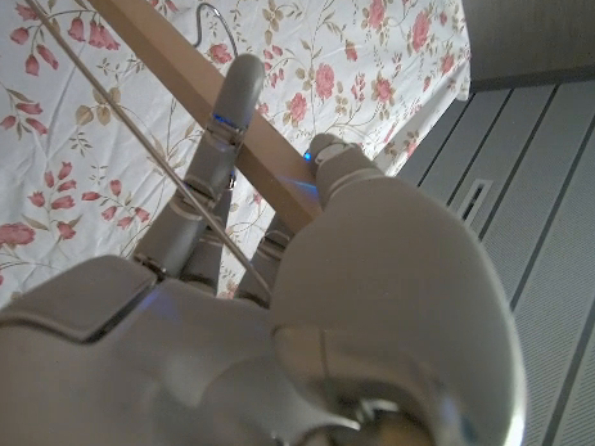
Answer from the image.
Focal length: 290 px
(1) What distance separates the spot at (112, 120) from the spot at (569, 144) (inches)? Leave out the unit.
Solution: 79.6
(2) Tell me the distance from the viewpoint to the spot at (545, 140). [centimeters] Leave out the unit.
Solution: 168.2
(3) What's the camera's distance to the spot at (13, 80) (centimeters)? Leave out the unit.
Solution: 30.7
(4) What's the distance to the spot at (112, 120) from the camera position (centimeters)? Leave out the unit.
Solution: 38.7
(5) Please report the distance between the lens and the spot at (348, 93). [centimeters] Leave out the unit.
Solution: 70.5
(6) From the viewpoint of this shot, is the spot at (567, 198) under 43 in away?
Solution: nope
